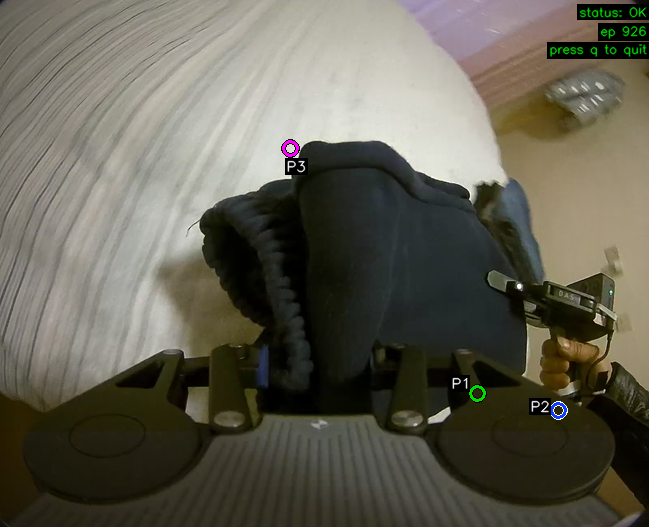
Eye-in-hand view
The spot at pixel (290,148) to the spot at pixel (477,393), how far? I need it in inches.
10.7 inches
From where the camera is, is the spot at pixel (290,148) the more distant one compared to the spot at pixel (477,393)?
yes
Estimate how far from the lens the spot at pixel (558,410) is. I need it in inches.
2.0 inches
